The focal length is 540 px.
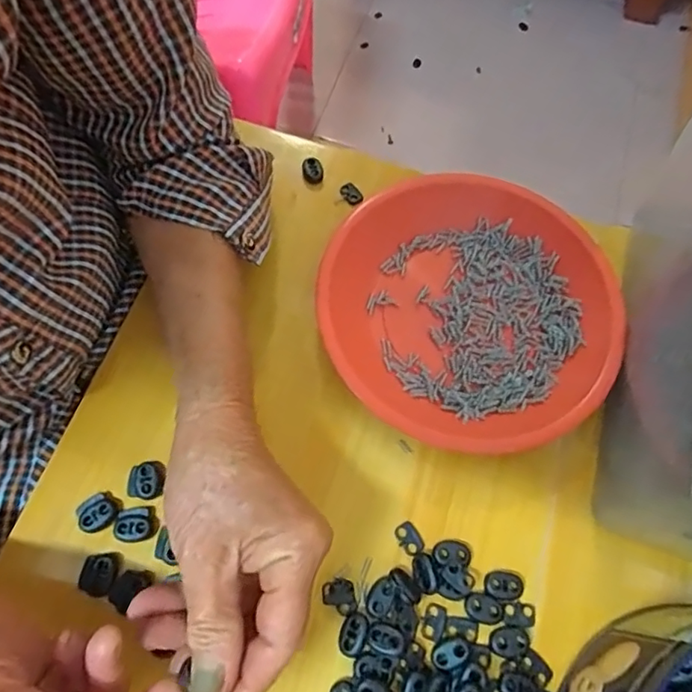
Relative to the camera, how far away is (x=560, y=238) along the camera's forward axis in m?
0.38

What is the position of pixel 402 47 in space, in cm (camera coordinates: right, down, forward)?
(11.3, -59.9, 109.1)

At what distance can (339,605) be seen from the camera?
30.2 centimetres

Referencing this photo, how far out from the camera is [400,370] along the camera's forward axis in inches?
13.97

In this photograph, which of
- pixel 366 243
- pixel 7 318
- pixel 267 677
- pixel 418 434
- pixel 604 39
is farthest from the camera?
pixel 604 39

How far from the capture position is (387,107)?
3.769ft

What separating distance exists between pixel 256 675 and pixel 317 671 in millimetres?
74

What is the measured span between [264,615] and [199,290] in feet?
0.55

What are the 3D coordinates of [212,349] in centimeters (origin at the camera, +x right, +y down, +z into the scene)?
(-6.9, 0.2, 28.0)

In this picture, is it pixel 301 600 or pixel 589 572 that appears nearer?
pixel 301 600

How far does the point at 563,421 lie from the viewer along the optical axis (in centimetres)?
32.2

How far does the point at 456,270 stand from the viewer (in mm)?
381

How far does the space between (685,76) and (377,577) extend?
45.08 inches

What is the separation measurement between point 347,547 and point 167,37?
288 millimetres

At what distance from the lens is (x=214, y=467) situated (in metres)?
0.25

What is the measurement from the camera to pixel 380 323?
0.37 meters

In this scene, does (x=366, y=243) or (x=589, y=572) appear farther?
(x=366, y=243)

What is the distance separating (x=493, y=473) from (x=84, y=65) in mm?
313

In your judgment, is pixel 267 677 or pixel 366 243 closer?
pixel 267 677

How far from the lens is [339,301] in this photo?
35.2 centimetres

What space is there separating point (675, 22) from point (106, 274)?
4.191ft

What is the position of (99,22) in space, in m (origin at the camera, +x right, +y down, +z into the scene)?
(-0.107, -0.141, 0.237)

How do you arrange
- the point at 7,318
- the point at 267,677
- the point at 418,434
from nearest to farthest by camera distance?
the point at 267,677, the point at 7,318, the point at 418,434
